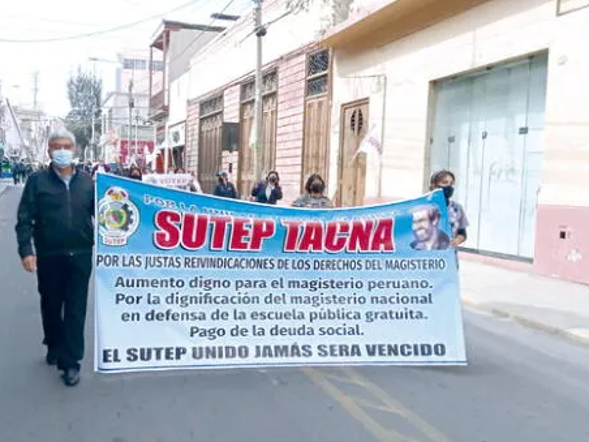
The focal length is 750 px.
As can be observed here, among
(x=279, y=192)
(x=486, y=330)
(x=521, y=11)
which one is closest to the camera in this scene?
(x=486, y=330)

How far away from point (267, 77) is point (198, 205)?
21.3 metres

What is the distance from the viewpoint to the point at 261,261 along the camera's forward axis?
6071 millimetres

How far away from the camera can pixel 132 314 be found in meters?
5.63

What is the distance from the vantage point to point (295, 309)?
6.07 meters

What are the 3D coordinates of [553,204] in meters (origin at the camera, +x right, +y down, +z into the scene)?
(4.14, -0.27, 12.28)

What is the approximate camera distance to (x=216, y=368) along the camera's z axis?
575cm

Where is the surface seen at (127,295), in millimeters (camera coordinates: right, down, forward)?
(-1281, 569, 5648)

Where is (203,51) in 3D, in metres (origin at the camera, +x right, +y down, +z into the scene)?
(-4.37, -8.18, 35.91)

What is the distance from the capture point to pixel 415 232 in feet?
21.2

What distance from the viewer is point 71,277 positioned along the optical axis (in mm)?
5464

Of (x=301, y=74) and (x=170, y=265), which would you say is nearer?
(x=170, y=265)

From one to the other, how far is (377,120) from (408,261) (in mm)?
12317

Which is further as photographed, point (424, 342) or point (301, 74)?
point (301, 74)

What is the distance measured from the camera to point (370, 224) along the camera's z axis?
6.35 metres

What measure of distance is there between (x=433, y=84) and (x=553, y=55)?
13.3ft

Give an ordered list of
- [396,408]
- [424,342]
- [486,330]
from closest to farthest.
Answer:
[396,408] < [424,342] < [486,330]

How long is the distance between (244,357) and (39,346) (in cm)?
200

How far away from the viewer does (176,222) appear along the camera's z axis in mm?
5839

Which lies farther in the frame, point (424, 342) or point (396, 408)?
point (424, 342)

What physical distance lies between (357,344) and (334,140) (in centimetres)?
1501

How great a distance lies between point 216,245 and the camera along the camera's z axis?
5.94 metres

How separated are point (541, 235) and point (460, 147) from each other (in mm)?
3456
